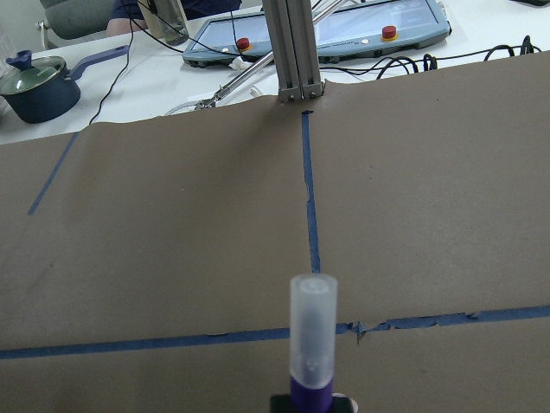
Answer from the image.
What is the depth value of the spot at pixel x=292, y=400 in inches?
5.7
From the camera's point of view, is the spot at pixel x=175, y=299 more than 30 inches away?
no
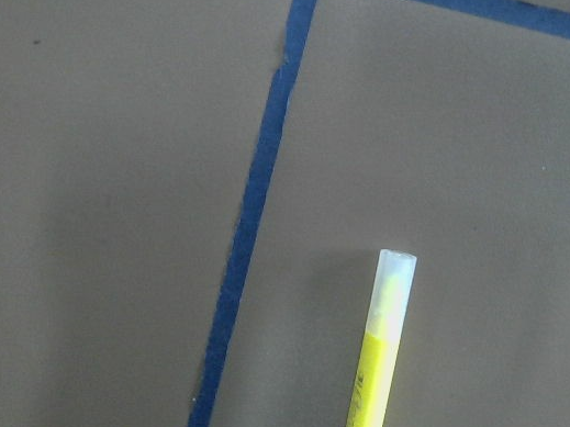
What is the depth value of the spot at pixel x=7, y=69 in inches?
9.0
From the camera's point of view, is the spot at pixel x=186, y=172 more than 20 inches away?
no
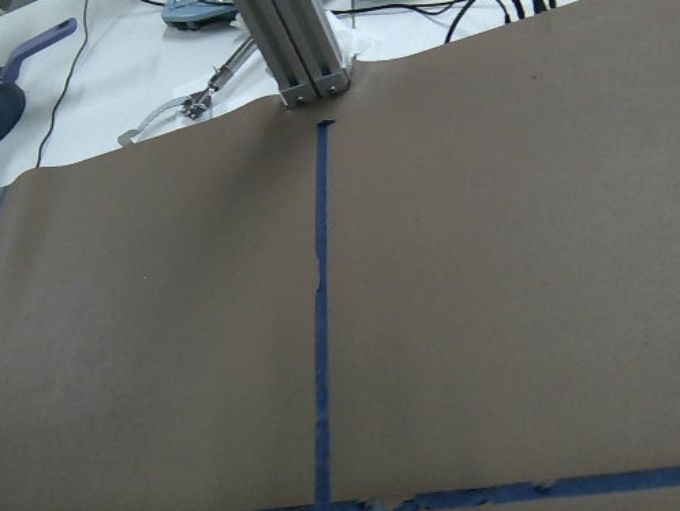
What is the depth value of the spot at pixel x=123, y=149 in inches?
26.9
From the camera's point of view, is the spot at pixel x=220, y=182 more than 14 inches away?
yes
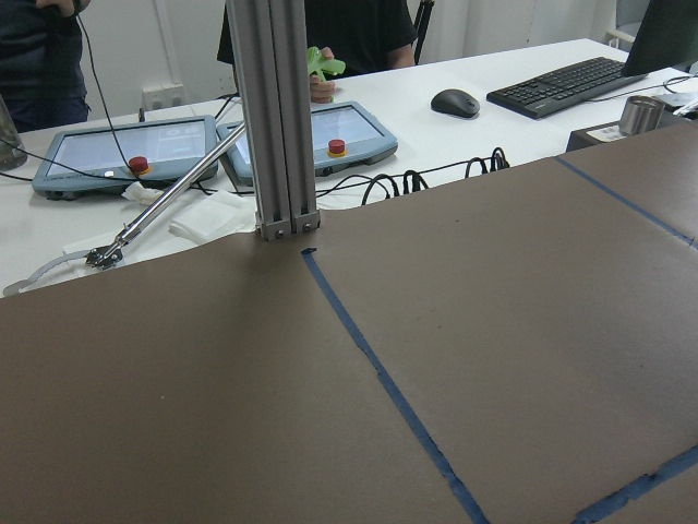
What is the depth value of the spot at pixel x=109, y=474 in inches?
14.1
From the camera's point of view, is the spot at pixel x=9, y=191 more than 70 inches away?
no
